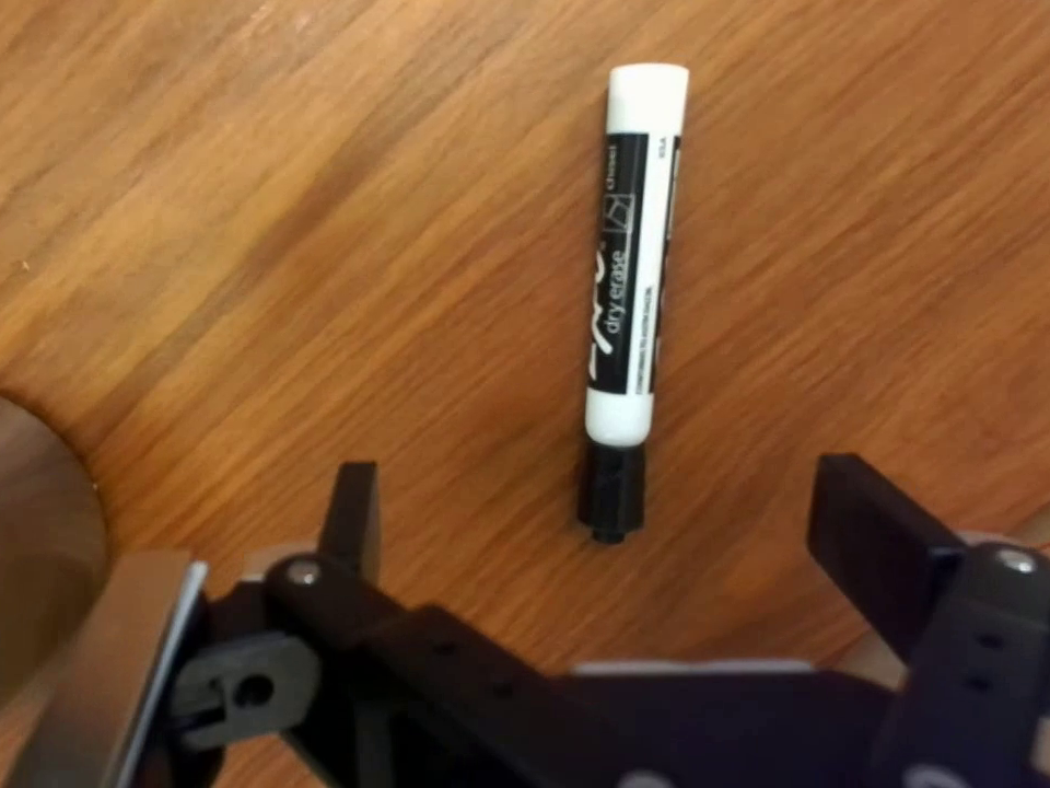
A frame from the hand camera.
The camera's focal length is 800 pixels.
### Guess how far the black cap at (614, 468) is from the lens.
Maybe 22cm.

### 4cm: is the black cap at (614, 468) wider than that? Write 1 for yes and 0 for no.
0

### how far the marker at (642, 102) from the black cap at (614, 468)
My estimate is 9cm.

